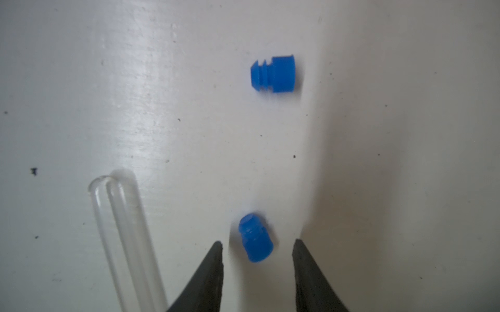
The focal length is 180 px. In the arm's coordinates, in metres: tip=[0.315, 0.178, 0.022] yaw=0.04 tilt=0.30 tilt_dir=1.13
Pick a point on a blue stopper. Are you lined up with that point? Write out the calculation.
Blue stopper: pixel (255, 239)
Going straight down, the gripper lands at: (253, 244)
Gap right in the image ≈ 0.001 m
Gap up in the image ≈ 0.002 m
Image right, in the arm's axes = (cos(yaw), sin(yaw)) = (cos(0.04), sin(0.04)) = (0.999, 0.040)
Image up, in the arm's axes = (-sin(yaw), cos(yaw)) = (-0.040, 0.999)
Move = gap right × image right + gap up × image up = 0.001 × (0.999, 0.040) + 0.002 × (-0.040, 0.999) = (0.001, 0.002) m
New position = tip + move = (0.315, 0.178) + (0.001, 0.002) = (0.316, 0.180) m
Distance to move = √(0.001² + 0.002²) = 0.002 m
Lined up (within 0.02 m)? 0.002 < 0.02, so yes
